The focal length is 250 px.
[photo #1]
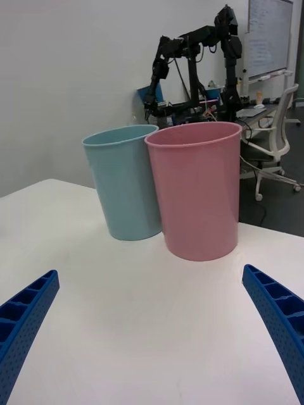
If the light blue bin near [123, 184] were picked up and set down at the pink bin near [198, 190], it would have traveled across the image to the right.
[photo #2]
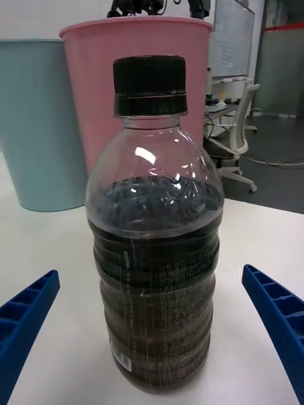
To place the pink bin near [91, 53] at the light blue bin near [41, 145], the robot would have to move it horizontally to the left in the image.
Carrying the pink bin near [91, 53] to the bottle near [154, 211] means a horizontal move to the right in the frame.
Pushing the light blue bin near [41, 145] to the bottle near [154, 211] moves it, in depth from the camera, closer
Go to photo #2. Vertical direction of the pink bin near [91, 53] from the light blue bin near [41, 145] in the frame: up
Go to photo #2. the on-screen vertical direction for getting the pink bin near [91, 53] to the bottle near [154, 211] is down
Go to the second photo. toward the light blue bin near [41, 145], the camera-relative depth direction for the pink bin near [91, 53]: farther
